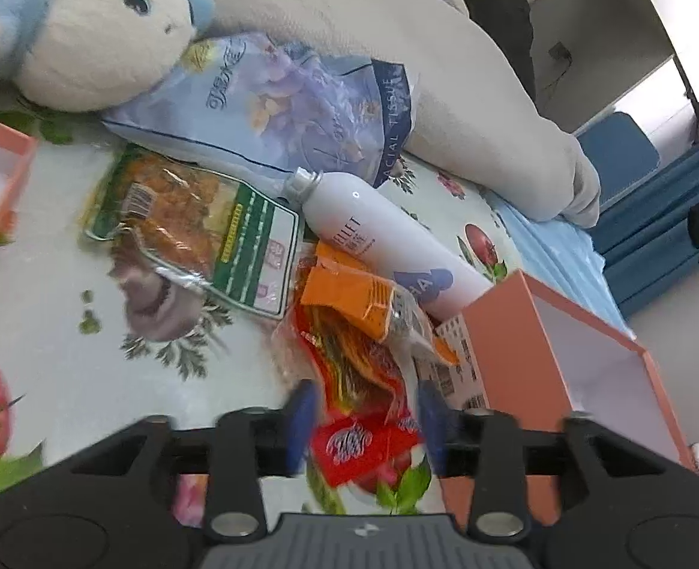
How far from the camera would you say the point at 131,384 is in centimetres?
20.8

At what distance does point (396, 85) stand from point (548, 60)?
201.9cm

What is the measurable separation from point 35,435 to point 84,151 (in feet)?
0.61

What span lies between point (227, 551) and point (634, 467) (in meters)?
0.07

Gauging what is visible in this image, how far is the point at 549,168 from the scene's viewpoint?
74.9cm

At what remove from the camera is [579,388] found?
0.53 meters

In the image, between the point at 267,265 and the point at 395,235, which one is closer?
the point at 267,265

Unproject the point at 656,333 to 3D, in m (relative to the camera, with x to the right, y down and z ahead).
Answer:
(1.695, 0.273, 2.057)

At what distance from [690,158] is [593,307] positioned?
6.287ft

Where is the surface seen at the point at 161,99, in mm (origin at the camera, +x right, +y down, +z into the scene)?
(-129, -125, 269)

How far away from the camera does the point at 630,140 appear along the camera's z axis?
1.58 metres

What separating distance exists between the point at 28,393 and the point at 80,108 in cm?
17.7

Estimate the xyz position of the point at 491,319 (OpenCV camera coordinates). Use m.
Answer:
(0.103, 0.026, 0.315)

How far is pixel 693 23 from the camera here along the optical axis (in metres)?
1.23

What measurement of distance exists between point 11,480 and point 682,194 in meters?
2.74

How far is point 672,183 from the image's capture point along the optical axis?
6.584 feet

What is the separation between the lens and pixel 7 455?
0.14 m

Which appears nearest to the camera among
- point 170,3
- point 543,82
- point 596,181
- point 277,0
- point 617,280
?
point 170,3

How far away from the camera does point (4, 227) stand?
195mm

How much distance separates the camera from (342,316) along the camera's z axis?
1.005ft

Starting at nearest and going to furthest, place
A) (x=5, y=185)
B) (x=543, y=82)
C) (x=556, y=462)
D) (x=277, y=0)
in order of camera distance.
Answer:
(x=556, y=462) → (x=5, y=185) → (x=277, y=0) → (x=543, y=82)

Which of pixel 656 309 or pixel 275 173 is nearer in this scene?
pixel 275 173

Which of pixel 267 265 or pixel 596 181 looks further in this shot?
pixel 596 181
